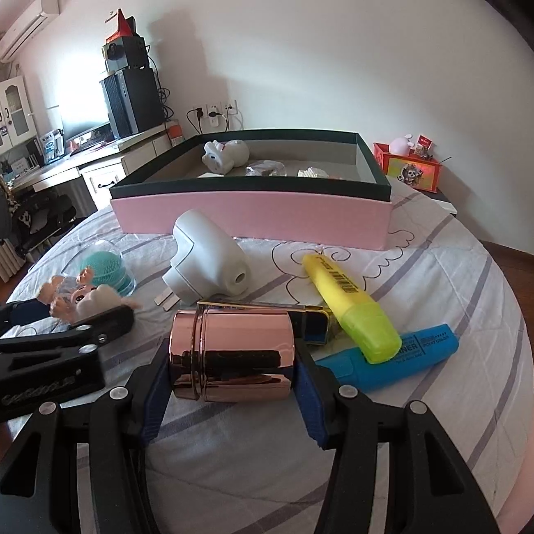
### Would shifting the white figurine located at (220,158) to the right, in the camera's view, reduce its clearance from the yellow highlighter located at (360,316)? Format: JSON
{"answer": "yes"}

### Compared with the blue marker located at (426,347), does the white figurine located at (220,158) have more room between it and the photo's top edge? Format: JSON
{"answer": "no"}

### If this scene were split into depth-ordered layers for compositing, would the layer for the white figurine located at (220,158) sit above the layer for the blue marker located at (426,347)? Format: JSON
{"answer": "no"}

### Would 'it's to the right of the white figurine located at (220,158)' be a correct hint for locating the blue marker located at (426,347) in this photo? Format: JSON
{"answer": "yes"}

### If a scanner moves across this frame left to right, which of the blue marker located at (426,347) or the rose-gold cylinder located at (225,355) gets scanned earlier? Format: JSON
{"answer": "the rose-gold cylinder"}

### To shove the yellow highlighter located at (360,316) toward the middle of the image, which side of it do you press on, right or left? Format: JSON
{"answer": "right"}

